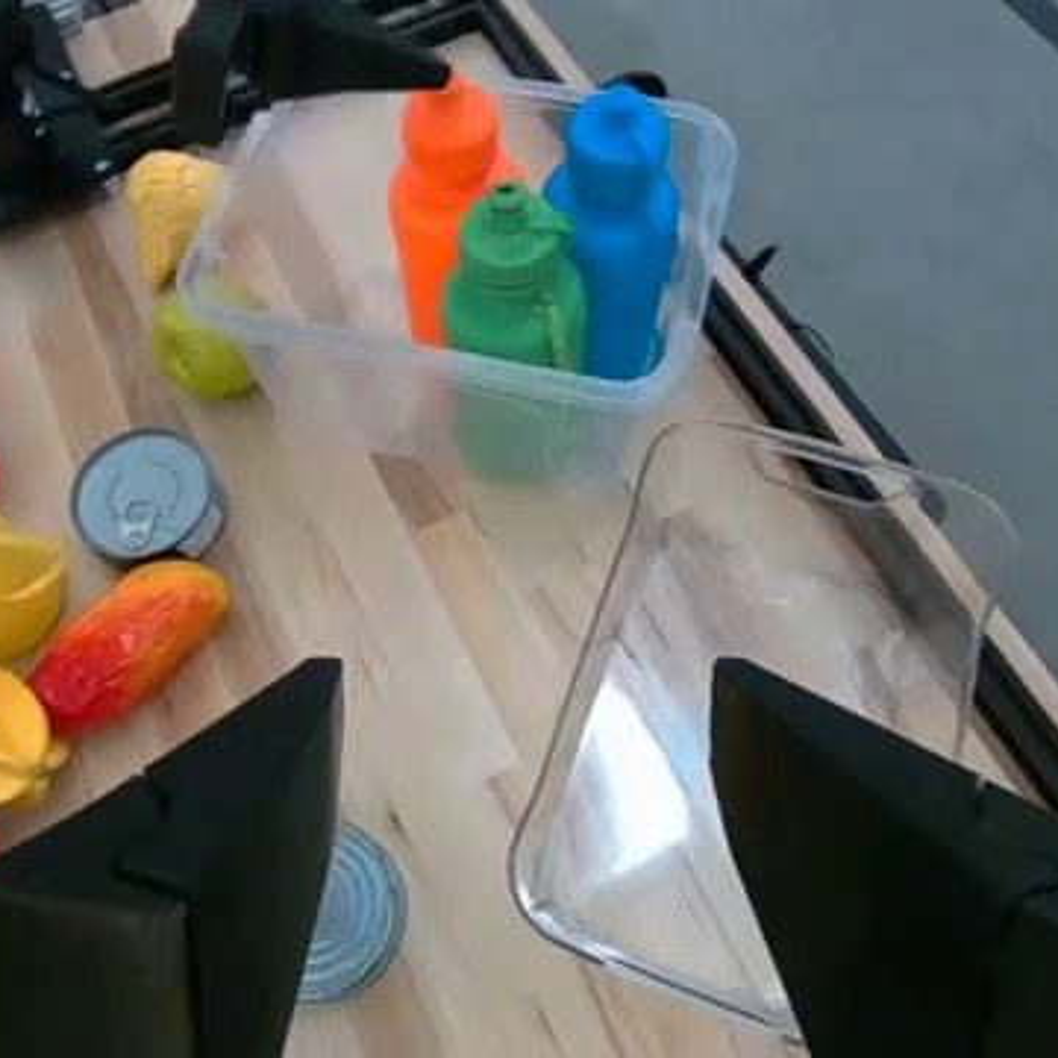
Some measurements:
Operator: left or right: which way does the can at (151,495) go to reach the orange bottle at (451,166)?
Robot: right
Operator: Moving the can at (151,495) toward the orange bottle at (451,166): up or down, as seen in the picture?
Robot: up
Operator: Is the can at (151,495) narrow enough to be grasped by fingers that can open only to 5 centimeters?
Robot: no
